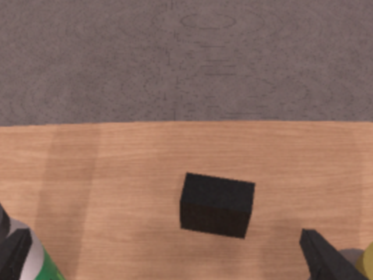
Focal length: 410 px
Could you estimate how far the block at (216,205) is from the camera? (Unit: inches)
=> Its depth is about 12.8 inches.
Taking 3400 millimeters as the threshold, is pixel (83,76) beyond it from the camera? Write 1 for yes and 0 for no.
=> 0
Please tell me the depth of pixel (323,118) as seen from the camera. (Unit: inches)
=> It's roughly 60.0 inches from the lens.
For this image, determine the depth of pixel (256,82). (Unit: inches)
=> Around 64.9 inches.
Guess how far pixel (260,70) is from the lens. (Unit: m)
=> The camera is 1.699 meters from pixel (260,70).
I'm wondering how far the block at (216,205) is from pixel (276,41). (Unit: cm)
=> 164.1 centimeters or so.
